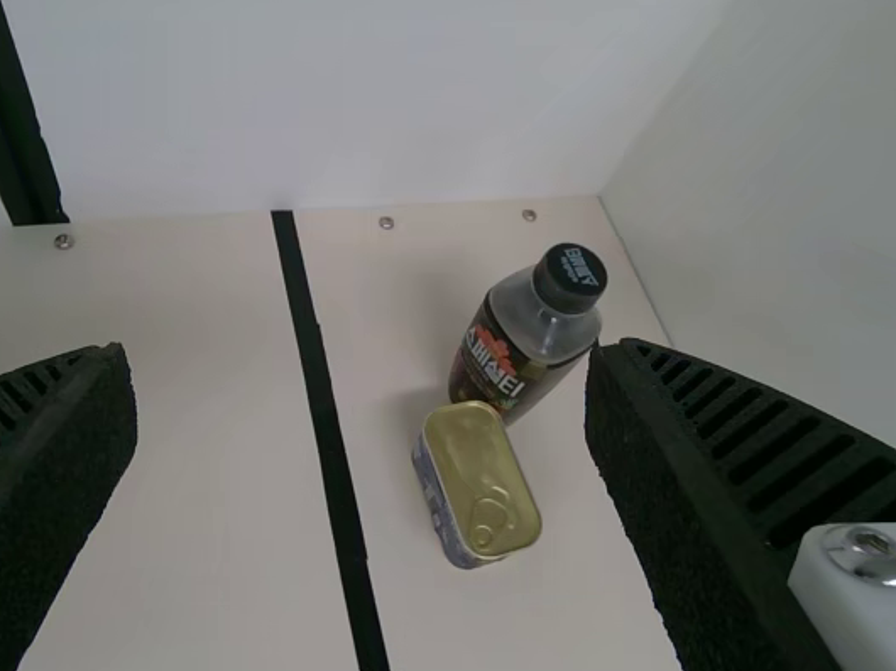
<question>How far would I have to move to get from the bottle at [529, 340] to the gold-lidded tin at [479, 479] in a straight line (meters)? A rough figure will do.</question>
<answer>Roughly 0.10 meters.</answer>
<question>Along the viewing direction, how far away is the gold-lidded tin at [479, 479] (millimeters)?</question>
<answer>Roughly 422 millimeters.</answer>
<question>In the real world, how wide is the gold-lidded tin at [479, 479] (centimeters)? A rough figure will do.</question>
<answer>Roughly 6 centimeters.</answer>
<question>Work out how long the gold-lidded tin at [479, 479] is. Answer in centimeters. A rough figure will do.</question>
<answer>About 10 centimeters.</answer>
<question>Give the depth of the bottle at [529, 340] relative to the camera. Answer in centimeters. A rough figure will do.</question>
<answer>Roughly 39 centimeters from the viewpoint.</answer>
